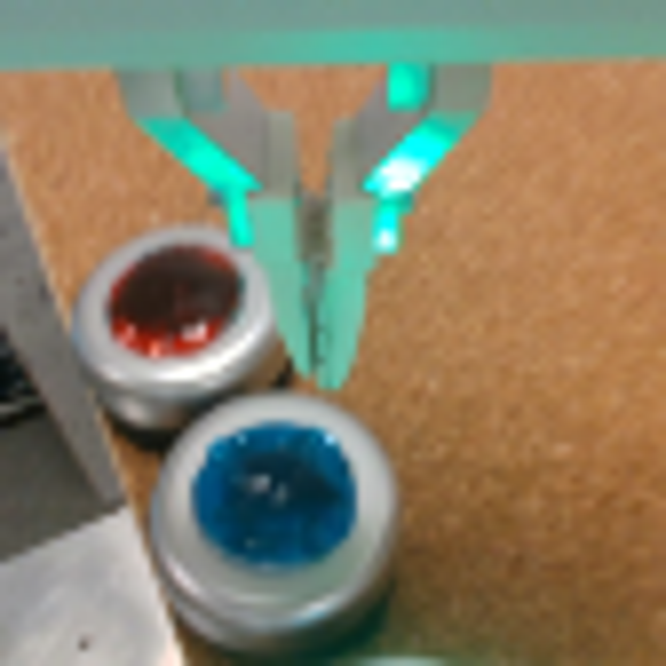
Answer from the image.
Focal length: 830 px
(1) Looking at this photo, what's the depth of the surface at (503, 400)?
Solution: Around 28.1 cm.
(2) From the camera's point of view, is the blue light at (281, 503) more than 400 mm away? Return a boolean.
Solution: False
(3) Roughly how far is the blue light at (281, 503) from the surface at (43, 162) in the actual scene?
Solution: Around 21.9 cm.
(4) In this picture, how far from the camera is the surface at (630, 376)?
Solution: Around 28.4 cm.
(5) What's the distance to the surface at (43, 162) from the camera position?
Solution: Around 35.9 cm.
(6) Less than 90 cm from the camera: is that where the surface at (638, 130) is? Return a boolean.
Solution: True
